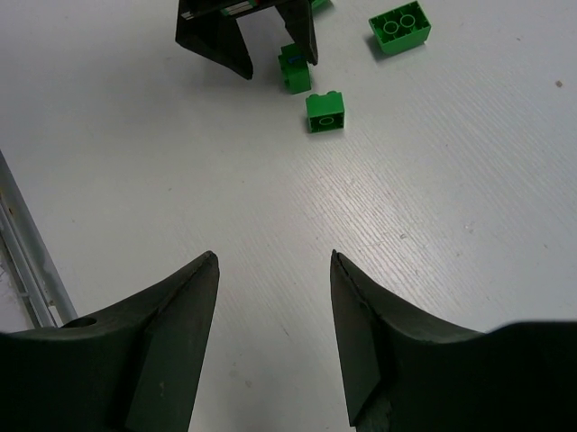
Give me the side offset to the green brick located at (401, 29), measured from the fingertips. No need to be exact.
Measured sideways from the fingers, the position of the green brick located at (401, 29) is 11 cm right.

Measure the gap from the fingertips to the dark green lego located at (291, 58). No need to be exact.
The dark green lego located at (291, 58) is located 23 cm from the end effector's fingertips.

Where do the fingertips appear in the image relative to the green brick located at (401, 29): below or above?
The fingertips appear below the green brick located at (401, 29) in the image.

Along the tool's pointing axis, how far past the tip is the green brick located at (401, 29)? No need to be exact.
The axial distance from the jaws to the green brick located at (401, 29) is 26 cm.

